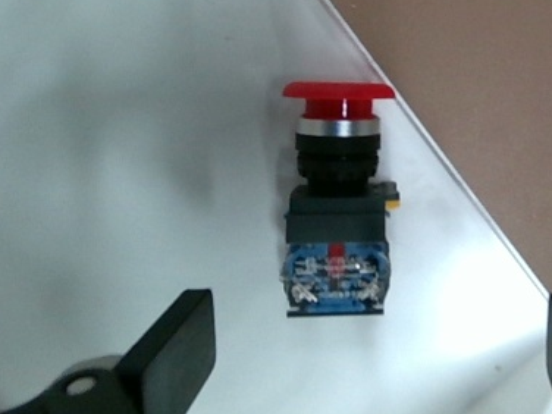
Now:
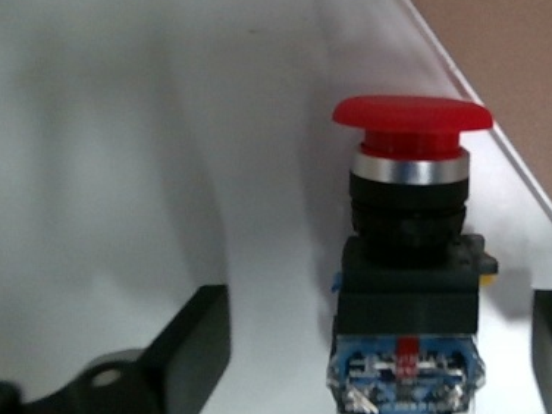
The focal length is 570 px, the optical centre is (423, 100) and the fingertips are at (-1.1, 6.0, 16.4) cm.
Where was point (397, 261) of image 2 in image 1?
[329, 193]
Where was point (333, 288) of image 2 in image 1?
[284, 214]
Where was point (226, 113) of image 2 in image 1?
[206, 97]
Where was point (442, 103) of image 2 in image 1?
[361, 83]
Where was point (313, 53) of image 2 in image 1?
[270, 50]
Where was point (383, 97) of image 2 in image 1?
[319, 80]
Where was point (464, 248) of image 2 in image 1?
[380, 186]
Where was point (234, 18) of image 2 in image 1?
[211, 28]
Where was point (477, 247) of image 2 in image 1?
[390, 186]
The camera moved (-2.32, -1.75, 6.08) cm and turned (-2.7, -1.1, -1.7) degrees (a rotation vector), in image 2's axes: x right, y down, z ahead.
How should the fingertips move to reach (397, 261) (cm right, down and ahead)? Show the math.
Match in image 1: (329, 193)
Lens distortion: small
Corrected for the turn = (329, 193) rotated by (2.7, 1.1, 1.7) degrees = (338, 163)
Disparity in y = 163 - 261 = -98 px
Pixels from centre = 163 - 100 = 63 px
Depth = (focal length * move down - pixels from centre * move ahead) / disparity = (570 * (-1.75) - 63 * 6.08) / (-98) = (-997.5 - 383.04) / (-98) = -1380.54 / (-98) = 14.1 cm
Right of the camera = (x - centre x) * depth / focal length = (397 - 423) * 14.1 / 570 = -0.6 cm
Down from the camera = (y - centre y) * depth / focal length = (261 - 100) * 14.1 / 570 = 4.0 cm
Offset = (right, down, depth) - fingertips = (-0.6, 4.0, 14.1) - (-1.1, 6.0, 16.4) = (0.5, -2.0, -2.3) cm
Would closing now pinch that exact spot? no
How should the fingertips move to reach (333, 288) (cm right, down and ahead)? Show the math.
Match in image 1: (284, 214)
Lens distortion: small
Corrected for the turn = (284, 214) rotated by (2.7, 1.1, 1.7) degrees = (294, 182)
Disparity in y = 182 - 288 = -106 px
Pixels from centre = 182 - 100 = 82 px
Depth = (focal length * move down - pixels from centre * move ahead) / disparity = (570 * (-1.75) - 82 * 6.08) / (-106) = (-997.5 - 498.56) / (-106) = -1496.06 / (-106) = 14.1 cm
Right of the camera = (x - centre x) * depth / focal length = (333 - 423) * 14.1 / 570 = -2.2 cm
Down from the camera = (y - centre y) * depth / focal length = (288 - 100) * 14.1 / 570 = 4.7 cm
Offset = (right, down, depth) - fingertips = (-2.2, 4.7, 14.1) - (-1.1, 6.0, 16.4) = (-1.1, -1.3, -2.3) cm
Would closing now pinch that exact spot? maybe
